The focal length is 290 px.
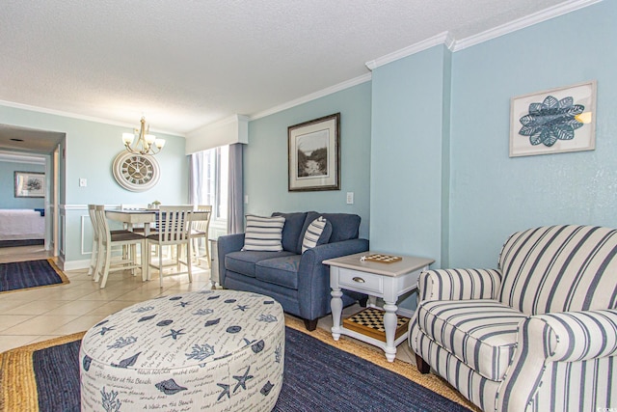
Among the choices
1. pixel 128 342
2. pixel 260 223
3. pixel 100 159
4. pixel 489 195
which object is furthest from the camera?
pixel 100 159

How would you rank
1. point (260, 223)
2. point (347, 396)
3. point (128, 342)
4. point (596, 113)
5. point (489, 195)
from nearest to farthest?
point (128, 342) → point (347, 396) → point (596, 113) → point (489, 195) → point (260, 223)

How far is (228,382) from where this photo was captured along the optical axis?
114 cm

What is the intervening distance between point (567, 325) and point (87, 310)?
139 inches

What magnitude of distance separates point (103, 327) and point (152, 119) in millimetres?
4068

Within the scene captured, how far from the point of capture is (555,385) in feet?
3.58

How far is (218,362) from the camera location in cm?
113

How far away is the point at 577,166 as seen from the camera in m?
1.89

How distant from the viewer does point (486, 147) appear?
2.27 metres

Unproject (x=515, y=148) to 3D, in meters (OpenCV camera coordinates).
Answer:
(1.49, -0.42, 2.12)

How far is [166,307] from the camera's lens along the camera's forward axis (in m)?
1.62

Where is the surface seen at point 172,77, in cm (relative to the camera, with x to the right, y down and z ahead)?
(-141, -133, 305)

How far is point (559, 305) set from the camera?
144 centimetres

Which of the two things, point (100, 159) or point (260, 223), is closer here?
point (260, 223)

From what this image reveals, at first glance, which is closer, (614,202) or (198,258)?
(614,202)

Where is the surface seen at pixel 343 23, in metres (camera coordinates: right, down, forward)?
(0.25, -1.31, 2.12)

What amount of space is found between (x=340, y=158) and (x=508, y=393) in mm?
2489

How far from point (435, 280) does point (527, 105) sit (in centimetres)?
144

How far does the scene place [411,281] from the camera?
2.09 metres

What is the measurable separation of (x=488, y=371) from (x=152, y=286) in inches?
141

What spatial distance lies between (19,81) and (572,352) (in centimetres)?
496

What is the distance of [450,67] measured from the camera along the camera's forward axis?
8.00 feet

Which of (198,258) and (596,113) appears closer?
(596,113)
